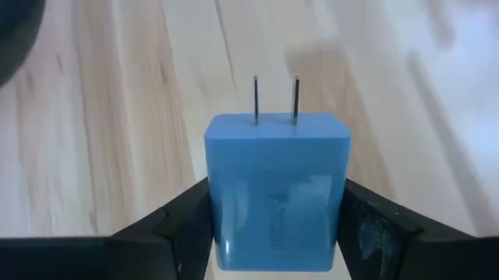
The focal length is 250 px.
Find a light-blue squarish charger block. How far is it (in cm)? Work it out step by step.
Location: (277, 162)
Edge pixels: (210, 192), (342, 192)
Span in pixels = 342 - 210 = 132 px
True span ≈ 4.3 cm
Distance = focal length × true span / span in pixels = 250 × 4.3 / 132 = 8.1 cm
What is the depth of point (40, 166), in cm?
19.0
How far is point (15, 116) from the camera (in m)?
0.200
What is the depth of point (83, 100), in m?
0.200
